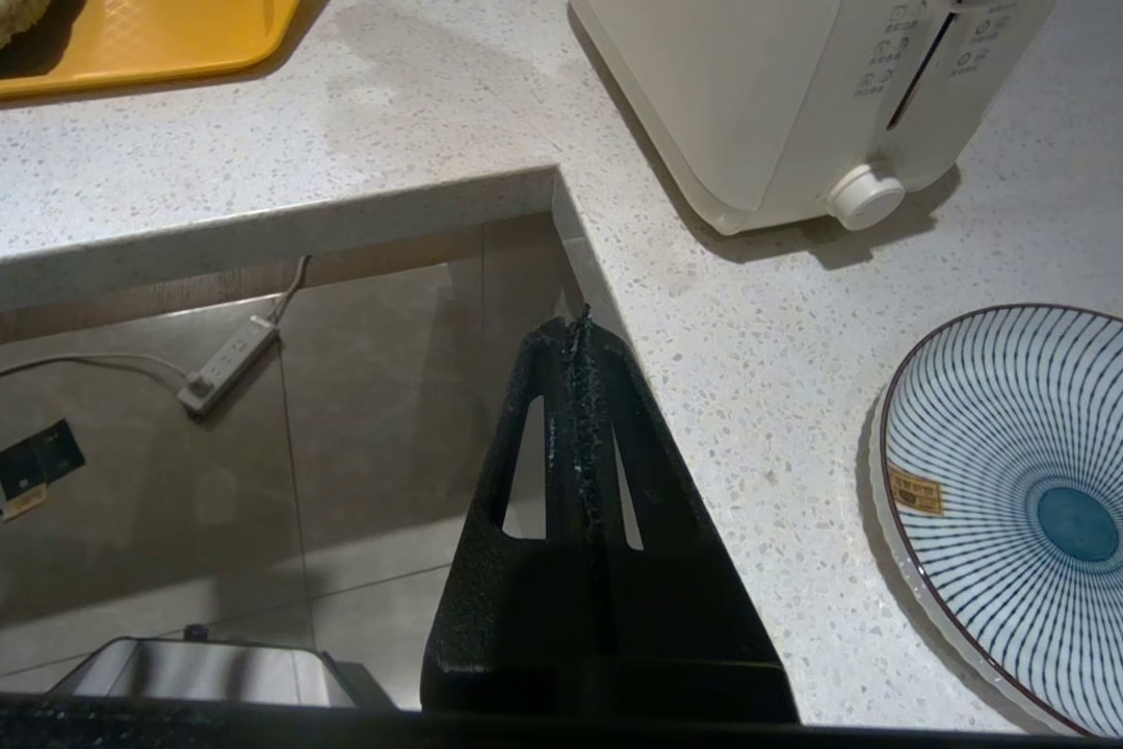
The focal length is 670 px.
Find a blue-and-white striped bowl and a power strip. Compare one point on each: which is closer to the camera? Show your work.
Blue-and-white striped bowl: at (1018, 454), depth ≈ 28.5 cm
Power strip: at (214, 378), depth ≈ 122.6 cm
Depths: 28.5 < 122.6
Closer: blue-and-white striped bowl
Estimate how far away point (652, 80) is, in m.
0.331
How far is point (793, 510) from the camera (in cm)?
27.4
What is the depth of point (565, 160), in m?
0.368
